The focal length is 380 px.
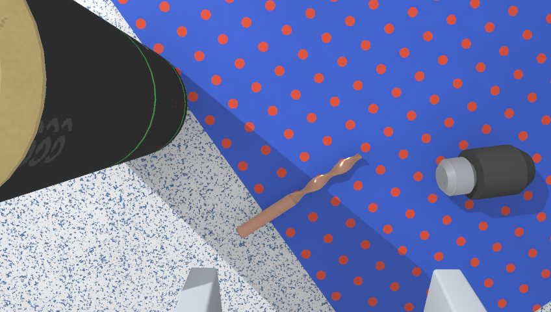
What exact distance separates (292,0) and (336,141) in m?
0.074

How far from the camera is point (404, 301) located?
0.679 ft

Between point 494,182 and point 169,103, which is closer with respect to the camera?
point 169,103

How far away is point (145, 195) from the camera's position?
197 mm

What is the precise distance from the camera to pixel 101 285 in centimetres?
20.1

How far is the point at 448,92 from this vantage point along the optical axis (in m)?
0.197

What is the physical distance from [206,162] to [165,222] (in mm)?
38

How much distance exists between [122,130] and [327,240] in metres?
0.130

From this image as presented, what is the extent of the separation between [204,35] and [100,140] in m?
0.111

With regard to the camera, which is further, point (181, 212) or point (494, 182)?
point (181, 212)

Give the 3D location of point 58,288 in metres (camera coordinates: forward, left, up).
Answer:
(0.200, 0.114, -0.070)

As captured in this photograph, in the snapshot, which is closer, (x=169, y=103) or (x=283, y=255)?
(x=169, y=103)

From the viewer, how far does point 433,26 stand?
0.634 ft

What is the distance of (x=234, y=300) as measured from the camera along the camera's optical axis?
20.5cm

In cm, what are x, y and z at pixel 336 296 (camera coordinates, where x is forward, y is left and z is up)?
(20.5, -3.3, -7.6)

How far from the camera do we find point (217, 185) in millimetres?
198

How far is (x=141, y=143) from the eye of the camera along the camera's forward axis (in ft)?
0.441
